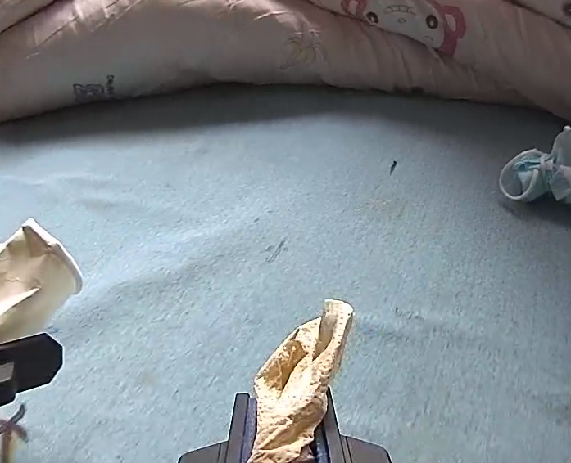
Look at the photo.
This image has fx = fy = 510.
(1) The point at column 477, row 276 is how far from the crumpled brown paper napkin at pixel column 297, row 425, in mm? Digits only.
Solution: 181
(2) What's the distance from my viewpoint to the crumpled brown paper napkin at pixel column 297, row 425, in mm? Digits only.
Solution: 96
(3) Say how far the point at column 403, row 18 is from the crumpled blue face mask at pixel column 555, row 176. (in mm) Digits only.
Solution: 188
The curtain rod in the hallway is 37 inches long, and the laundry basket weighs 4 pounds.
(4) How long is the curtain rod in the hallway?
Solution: 37 inches
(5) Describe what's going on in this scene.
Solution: A gripper at the bottom of the view is holding a crumpled, tan piece of material above a light blue fabric surface. A crushed pale cup-like object lies at the left, and a bunched-up light blue and white item is at the right. Pale pink padded fabric with cartoon prints runs along the back.
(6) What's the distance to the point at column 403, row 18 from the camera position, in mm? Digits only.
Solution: 384
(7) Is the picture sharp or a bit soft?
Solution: The picture is a bit soft, with fine detail slightly smeared.
